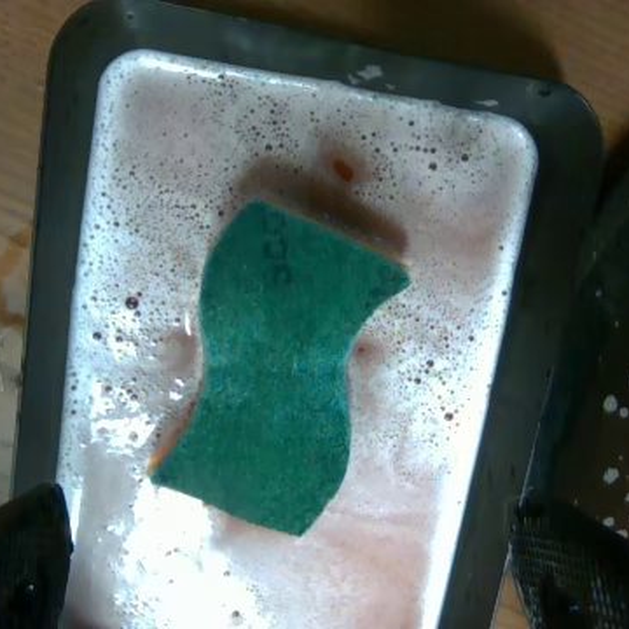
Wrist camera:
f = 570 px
To line the gripper up with the rectangular pinkish tray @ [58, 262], it needs to move nine centimetres left.
To be level with the green sponge, the gripper must still advance eleven centimetres.
Relative to the camera, the rectangular pinkish tray sits at a depth of twenty-one centimetres.
